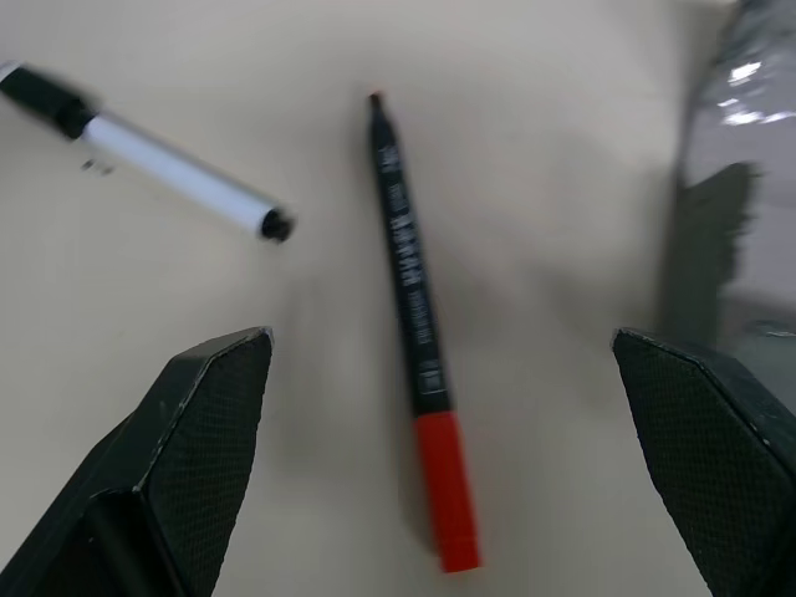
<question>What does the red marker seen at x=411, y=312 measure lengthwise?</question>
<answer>13.2 centimeters</answer>
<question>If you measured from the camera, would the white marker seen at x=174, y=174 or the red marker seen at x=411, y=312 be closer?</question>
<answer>the red marker</answer>
